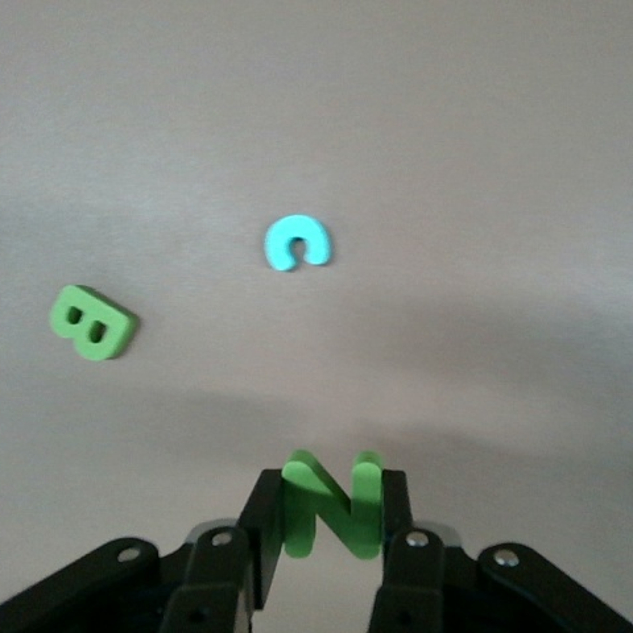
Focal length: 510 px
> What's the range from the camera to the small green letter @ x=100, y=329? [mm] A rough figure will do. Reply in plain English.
Its depth is about 218 millimetres.
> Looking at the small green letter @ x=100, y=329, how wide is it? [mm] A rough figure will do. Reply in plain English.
Maybe 34 millimetres.
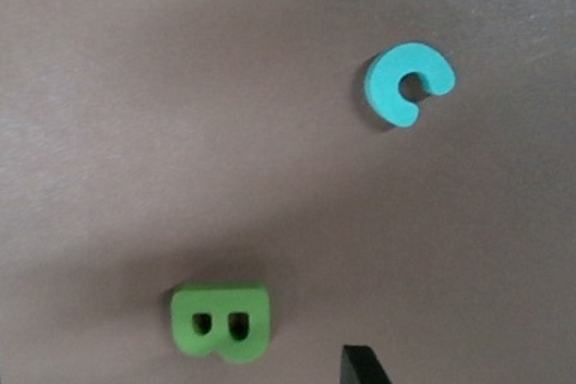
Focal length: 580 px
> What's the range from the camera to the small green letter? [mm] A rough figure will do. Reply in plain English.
Its depth is about 185 millimetres.
